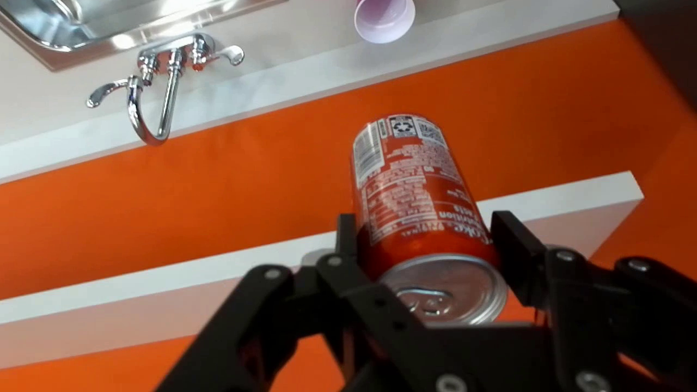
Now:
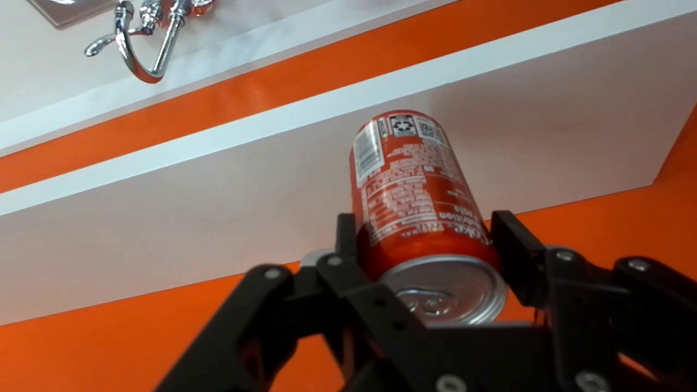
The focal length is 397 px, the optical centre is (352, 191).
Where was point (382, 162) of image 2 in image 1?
moved
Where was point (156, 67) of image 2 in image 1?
[161, 129]
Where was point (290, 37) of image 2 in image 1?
[282, 88]
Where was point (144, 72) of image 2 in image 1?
[151, 137]
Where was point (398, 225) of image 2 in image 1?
moved
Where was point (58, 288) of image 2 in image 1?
[90, 342]
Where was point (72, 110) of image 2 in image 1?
[66, 143]
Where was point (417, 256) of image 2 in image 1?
moved
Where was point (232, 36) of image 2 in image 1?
[225, 79]
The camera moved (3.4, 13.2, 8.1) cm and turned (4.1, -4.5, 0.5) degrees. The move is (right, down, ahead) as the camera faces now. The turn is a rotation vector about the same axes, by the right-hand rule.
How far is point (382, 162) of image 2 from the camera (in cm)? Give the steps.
Match in image 1: it moved, so can't triangulate
Depth ≈ 17.6 cm
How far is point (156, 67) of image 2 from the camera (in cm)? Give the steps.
Match in image 1: (161, 129)
Lens distortion: small
Corrected for the turn = (161, 129) rotated by (-4.1, 4.5, -0.5) degrees = (199, 161)
Parallax in y = 161 − 67 = 94 px
Pixels from centre = 161 − 191 = -30 px
Depth = (focal length × move down − pixels from centre × move ahead) ÷ parallax = (397 × 13.2 − (-30) × 8.1) ÷ 94 = (5240.4 − (-243)) ÷ 94 = 5483.4 ÷ 94 = 58.3 cm
